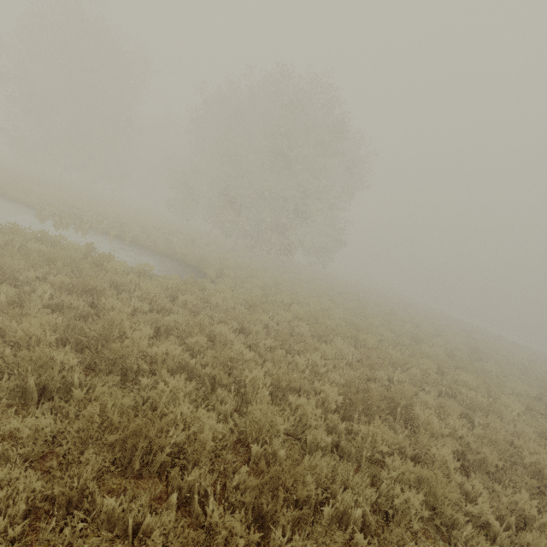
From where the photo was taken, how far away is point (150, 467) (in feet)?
10.1

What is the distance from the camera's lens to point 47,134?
32.0 meters

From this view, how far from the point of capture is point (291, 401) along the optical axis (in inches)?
182

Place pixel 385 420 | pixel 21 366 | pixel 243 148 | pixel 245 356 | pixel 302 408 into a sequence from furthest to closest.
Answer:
pixel 243 148 → pixel 385 420 → pixel 245 356 → pixel 302 408 → pixel 21 366

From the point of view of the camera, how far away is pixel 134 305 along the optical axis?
21.7 feet

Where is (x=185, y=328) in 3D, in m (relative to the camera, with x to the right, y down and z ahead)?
(-1.89, 1.19, 5.90)

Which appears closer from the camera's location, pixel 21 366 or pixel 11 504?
pixel 11 504

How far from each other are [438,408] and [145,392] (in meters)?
6.62

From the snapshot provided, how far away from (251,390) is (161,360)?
168cm

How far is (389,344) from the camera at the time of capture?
11312mm

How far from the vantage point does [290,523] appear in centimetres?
274

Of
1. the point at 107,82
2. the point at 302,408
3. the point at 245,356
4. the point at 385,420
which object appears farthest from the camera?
the point at 107,82

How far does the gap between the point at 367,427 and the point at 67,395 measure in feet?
15.1

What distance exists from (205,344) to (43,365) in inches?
106

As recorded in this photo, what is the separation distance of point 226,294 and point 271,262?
15451mm

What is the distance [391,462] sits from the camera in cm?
461

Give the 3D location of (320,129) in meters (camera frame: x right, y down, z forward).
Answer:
(3.91, -11.86, 22.53)

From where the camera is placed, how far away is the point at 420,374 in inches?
347

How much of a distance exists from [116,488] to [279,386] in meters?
3.06

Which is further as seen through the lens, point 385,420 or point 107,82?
point 107,82

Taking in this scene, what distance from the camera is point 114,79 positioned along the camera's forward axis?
94.3 feet

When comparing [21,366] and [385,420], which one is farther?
[385,420]
